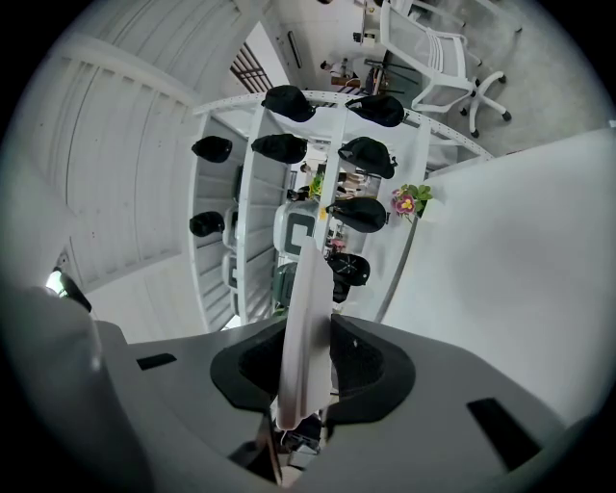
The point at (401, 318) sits 43 cm from the camera.
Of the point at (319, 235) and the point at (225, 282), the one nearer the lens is the point at (319, 235).
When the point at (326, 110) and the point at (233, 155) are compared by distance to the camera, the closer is the point at (326, 110).
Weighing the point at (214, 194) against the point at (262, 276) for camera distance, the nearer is the point at (214, 194).
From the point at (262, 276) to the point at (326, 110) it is 145 cm.
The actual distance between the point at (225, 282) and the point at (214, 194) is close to 68 cm.
